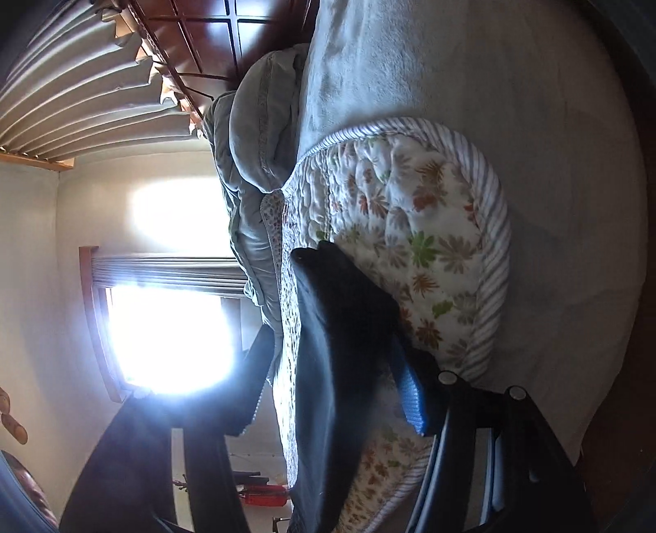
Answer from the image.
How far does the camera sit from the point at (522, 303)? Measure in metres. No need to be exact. 0.07m
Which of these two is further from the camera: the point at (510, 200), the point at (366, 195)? the point at (366, 195)
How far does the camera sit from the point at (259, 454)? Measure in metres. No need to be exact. 2.55m
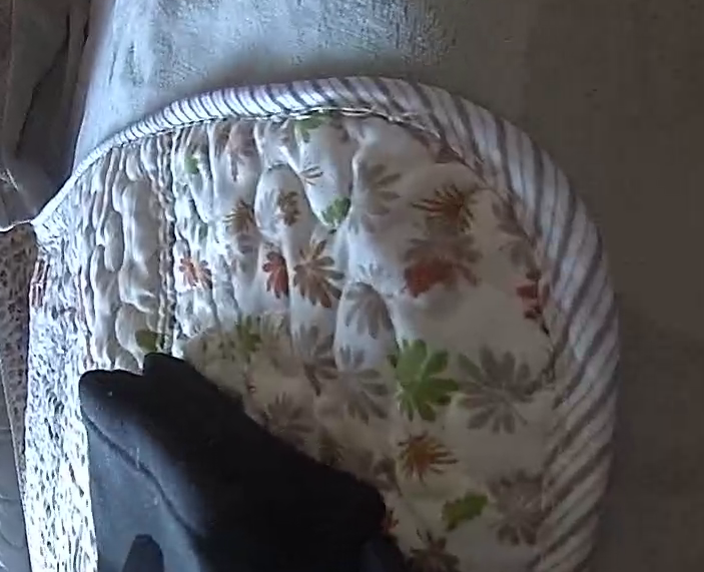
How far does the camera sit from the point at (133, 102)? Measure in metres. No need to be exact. 0.29m
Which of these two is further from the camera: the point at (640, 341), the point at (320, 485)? the point at (320, 485)
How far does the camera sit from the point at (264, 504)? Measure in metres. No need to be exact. 0.12m
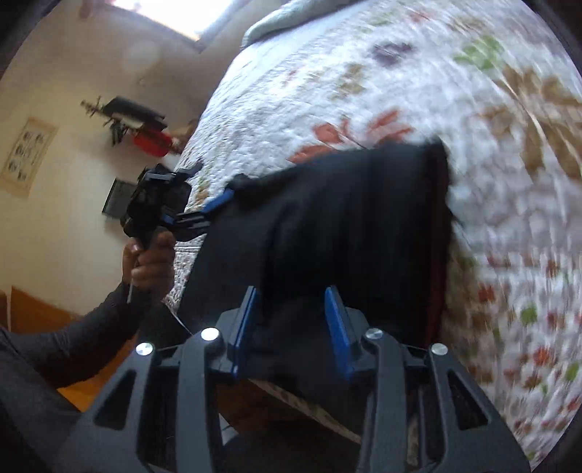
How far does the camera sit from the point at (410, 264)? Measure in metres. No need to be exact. 0.12m
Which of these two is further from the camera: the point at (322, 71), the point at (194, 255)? the point at (194, 255)
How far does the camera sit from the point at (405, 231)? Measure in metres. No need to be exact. 0.12m
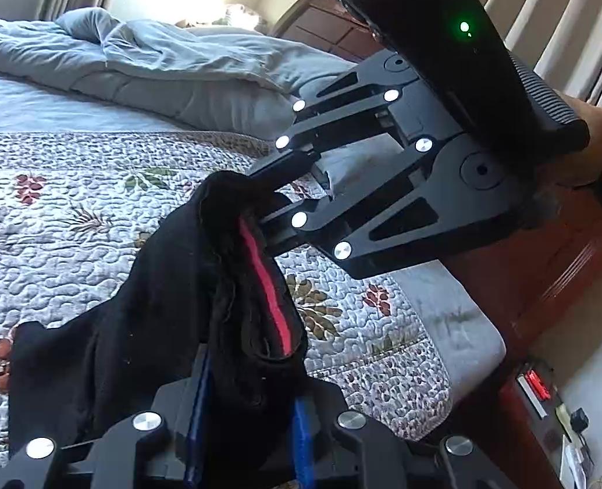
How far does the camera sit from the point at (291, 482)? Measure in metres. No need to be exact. 0.33m
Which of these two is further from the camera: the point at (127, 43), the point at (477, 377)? the point at (127, 43)
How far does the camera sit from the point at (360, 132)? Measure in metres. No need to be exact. 0.18m
